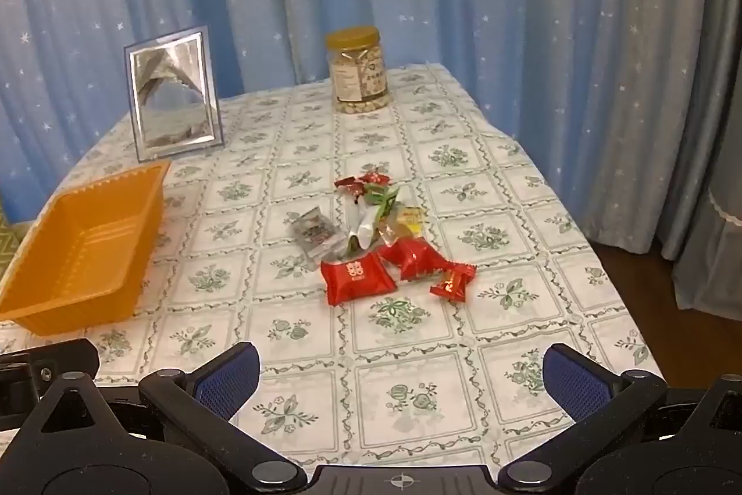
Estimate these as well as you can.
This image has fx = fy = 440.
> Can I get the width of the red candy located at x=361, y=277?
about 34 mm
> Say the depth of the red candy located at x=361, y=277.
about 399 mm
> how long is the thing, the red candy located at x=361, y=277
about 59 mm
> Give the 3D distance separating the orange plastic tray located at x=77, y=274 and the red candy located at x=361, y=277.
about 410 mm
